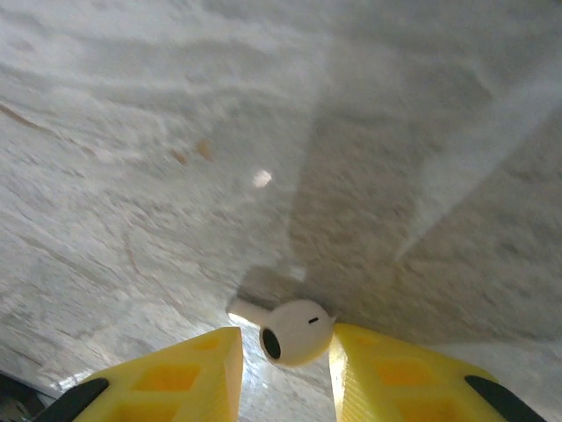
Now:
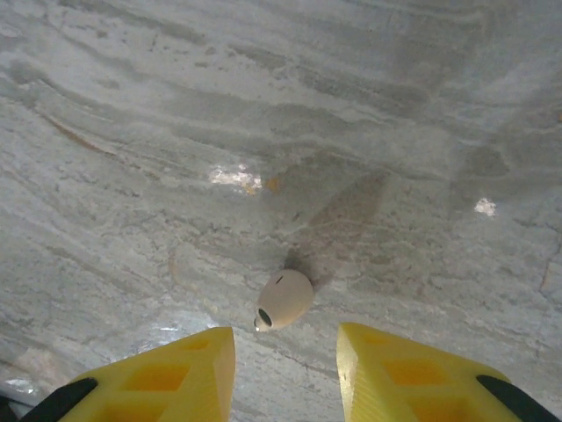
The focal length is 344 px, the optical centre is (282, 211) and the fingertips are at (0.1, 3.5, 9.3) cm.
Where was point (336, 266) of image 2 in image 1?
[291, 248]
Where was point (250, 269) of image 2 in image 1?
[203, 254]
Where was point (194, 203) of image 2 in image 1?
[133, 179]
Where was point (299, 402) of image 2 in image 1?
[286, 412]
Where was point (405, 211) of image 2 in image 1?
[359, 170]
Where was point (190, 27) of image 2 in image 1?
out of view
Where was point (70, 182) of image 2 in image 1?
[21, 165]
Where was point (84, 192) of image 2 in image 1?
[36, 175]
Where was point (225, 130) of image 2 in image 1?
[140, 85]
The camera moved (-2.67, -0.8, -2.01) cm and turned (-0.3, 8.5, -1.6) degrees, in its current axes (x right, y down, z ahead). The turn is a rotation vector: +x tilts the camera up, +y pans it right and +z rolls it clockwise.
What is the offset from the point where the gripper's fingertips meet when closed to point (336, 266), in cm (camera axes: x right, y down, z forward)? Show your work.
Same point in image 1: (291, 248)
Lens distortion: small
Without the rotation = (291, 248) rotated by (0.3, -8.5, 1.6) degrees = (239, 246)
Disparity in x = 239 - 336 = -97 px
Pixels from centre = 239 - 282 = -43 px
Depth = (focal length * move right - pixels from centre * move ahead) / disparity = (344 * (-2.67) - (-43) * (-2.01)) / (-97) = (-918.48 - 86.43) / (-97) = -1004.91 / (-97) = 10.4 cm
Right of the camera = (x - centre x) * depth / focal length = (336 - 282) * 10.4 / 344 = 1.6 cm
Down from the camera = (y - centre y) * depth / focal length = (266 - 211) * 10.4 / 344 = 1.7 cm
Offset = (right, down, depth) - fingertips = (1.6, 1.7, 10.4) - (0.1, 3.5, 9.3) = (1.5, -1.8, 1.1) cm
Is that point where the fingertips would close? no
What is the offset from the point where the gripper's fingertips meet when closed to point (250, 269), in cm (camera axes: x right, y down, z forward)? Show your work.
Same point in image 1: (203, 254)
Lens distortion: small
Without the rotation = (203, 254) rotated by (0.3, -8.5, 1.6) degrees = (146, 251)
Disparity in x = 146 - 250 = -104 px
Pixels from centre = 146 - 282 = -136 px
Depth = (focal length * move right - pixels from centre * move ahead) / disparity = (344 * (-2.67) - (-136) * (-2.01)) / (-104) = (-918.48 - 273.36) / (-104) = -1191.84 / (-104) = 11.5 cm
Right of the camera = (x - centre x) * depth / focal length = (250 - 282) * 11.5 / 344 = -1.1 cm
Down from the camera = (y - centre y) * depth / focal length = (269 - 211) * 11.5 / 344 = 1.9 cm
Offset = (right, down, depth) - fingertips = (-1.1, 1.9, 11.5) - (0.1, 3.5, 9.3) = (-1.2, -1.6, 2.2) cm
Is that point where the fingertips would close? no
